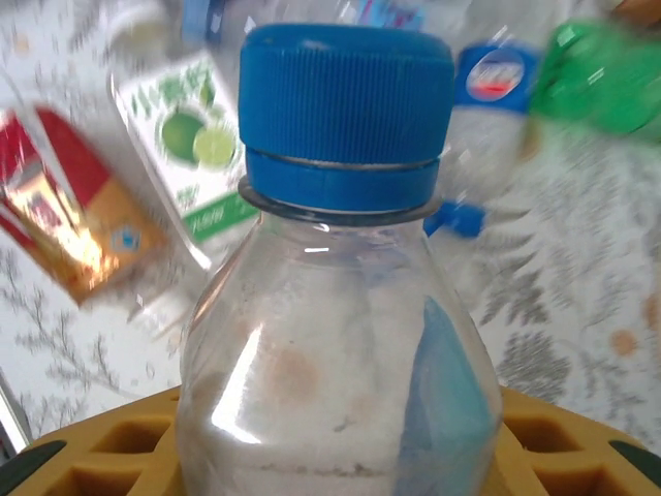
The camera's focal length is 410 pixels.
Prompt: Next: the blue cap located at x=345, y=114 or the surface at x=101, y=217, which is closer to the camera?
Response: blue cap located at x=345, y=114

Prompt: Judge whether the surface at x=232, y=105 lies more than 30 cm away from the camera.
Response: No

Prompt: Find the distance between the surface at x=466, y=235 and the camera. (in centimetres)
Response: 24.9

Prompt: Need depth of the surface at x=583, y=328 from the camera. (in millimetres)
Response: 300

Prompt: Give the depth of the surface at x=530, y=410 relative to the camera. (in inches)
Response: 2.9

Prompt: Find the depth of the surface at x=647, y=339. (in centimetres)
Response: 30.7

